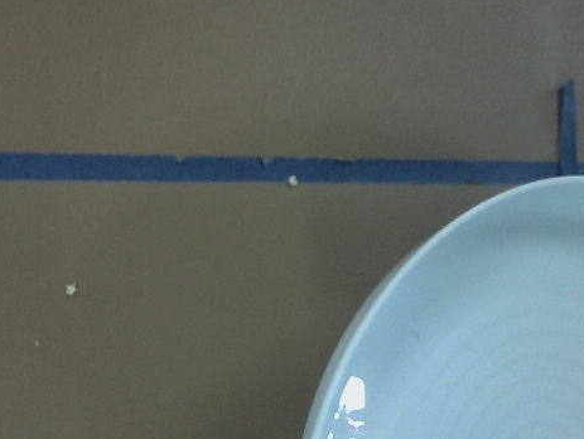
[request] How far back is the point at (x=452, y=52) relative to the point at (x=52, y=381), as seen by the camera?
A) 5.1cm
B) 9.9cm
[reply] A
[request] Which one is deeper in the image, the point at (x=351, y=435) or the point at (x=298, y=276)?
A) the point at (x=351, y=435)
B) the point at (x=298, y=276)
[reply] B
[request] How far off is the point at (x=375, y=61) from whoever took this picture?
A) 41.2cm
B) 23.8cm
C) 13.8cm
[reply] B
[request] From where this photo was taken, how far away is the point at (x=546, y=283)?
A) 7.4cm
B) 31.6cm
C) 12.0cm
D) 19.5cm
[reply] D
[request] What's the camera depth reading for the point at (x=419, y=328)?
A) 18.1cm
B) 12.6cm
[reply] A
